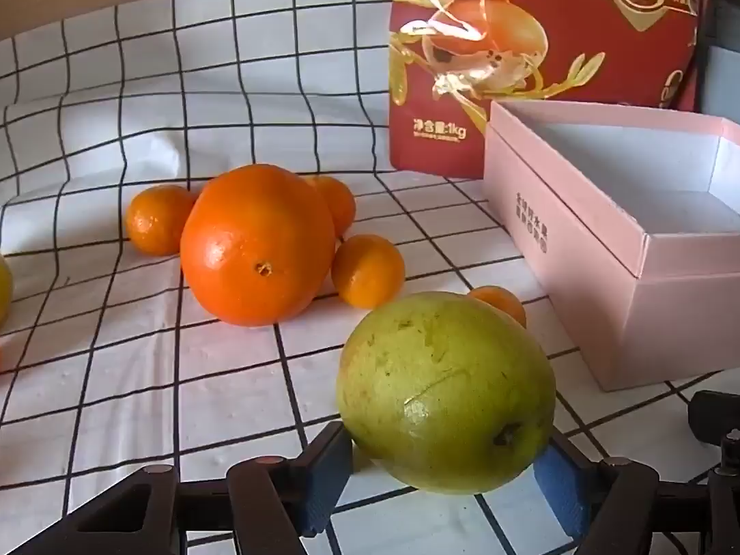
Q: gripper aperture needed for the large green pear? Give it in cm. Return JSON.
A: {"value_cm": 5.4}
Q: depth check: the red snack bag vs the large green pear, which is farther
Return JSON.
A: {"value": "red snack bag"}
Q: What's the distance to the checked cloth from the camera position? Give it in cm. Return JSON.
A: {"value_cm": 18.5}
